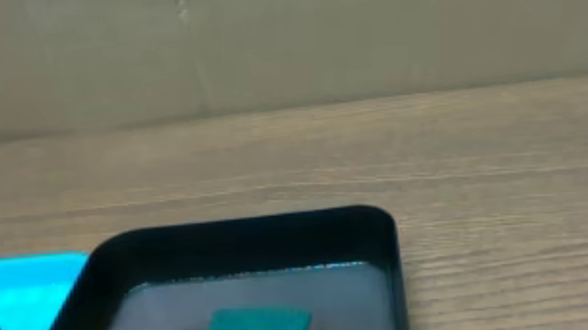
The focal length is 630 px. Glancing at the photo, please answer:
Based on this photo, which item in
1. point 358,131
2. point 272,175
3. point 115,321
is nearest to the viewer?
point 115,321

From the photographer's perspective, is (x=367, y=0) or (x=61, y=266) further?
(x=367, y=0)

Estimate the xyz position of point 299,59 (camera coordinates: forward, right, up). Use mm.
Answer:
(608, 6, 103)

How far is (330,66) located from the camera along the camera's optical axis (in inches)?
24.02

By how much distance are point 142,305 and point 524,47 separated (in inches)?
16.18

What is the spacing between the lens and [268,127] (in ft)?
2.002

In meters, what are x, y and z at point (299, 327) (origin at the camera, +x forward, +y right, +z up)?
(0.328, 0.003, -0.083)

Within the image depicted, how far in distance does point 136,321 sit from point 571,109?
15.39 inches

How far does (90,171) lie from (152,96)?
0.344 feet

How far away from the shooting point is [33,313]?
417 mm

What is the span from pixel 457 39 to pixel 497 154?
0.141 metres

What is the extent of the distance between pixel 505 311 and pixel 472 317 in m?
0.019

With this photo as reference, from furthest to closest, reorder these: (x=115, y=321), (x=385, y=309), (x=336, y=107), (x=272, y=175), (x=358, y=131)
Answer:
(x=336, y=107) > (x=358, y=131) > (x=272, y=175) > (x=115, y=321) > (x=385, y=309)

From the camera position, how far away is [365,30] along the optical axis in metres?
0.586

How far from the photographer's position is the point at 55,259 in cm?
43.9

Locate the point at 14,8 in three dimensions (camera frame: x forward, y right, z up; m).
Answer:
(0.609, -0.271, 0.152)

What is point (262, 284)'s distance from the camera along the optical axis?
1.317ft

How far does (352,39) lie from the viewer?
593mm

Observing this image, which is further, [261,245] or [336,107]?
[336,107]

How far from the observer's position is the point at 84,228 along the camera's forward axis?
19.80 inches

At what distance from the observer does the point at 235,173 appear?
0.538m

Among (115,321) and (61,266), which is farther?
(61,266)

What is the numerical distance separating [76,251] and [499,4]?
41.6cm
